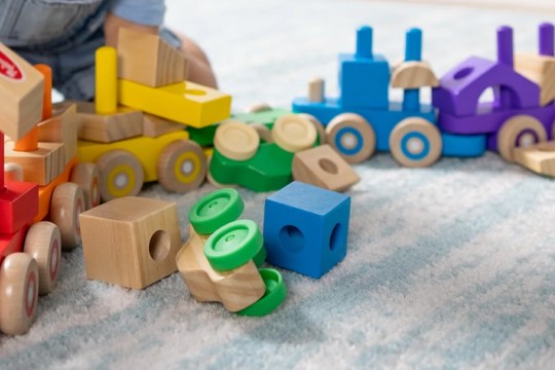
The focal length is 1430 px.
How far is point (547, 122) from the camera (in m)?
0.85
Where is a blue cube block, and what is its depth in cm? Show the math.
Position in the image: (306, 228)
Edges: (304, 183), (309, 275)
Size in the image = √((309 - 304)² + (275 - 183)²) = 92 px
Actual size ≈ 4.3 cm
Distance = focal length × actual size / size in the image = 1430 × 4.3 / 92 = 66.8 cm
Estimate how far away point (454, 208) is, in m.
0.76
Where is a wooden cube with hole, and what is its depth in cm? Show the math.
Position in the image: (131, 241)
Edges: (83, 250), (180, 232)
Size in the image = √((180 - 83)² + (250 - 232)²) = 99 px
Actual size ≈ 4.5 cm
Distance = focal length × actual size / size in the image = 1430 × 4.5 / 99 = 65.0 cm
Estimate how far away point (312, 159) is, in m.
0.79
